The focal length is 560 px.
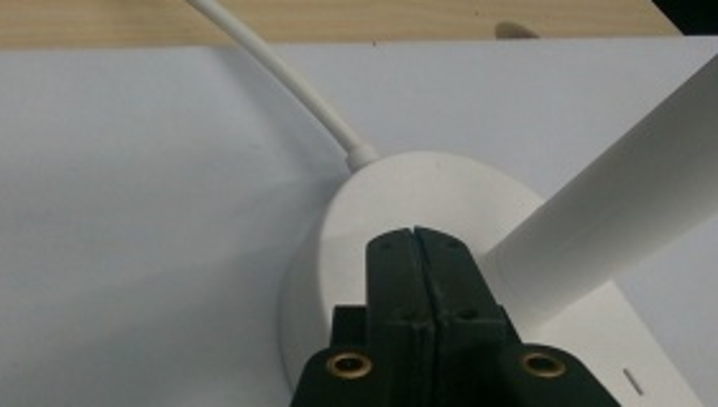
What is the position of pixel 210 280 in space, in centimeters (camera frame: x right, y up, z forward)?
(-3.9, -2.0, 14.6)

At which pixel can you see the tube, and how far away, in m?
[701,126], 0.090 m

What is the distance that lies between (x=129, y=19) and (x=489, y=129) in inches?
5.91

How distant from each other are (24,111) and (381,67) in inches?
5.20

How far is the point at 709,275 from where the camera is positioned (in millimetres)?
253

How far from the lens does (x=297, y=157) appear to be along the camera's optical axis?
7.23 inches

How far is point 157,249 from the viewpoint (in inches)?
5.70

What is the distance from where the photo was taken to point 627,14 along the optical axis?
1.494 feet

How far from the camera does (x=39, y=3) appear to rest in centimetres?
20.1

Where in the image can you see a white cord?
(249, 39)

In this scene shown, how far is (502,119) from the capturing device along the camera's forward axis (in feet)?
0.82

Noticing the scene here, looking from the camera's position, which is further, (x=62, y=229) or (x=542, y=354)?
(x=62, y=229)

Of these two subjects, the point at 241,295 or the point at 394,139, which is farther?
the point at 394,139

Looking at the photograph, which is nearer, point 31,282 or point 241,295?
point 31,282

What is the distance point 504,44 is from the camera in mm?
289

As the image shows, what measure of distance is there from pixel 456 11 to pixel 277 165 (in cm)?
19.8

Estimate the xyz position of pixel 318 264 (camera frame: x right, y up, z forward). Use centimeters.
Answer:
(-0.9, -1.4, 12.7)

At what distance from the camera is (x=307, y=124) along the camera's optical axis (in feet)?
0.64

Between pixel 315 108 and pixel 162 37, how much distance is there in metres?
0.08
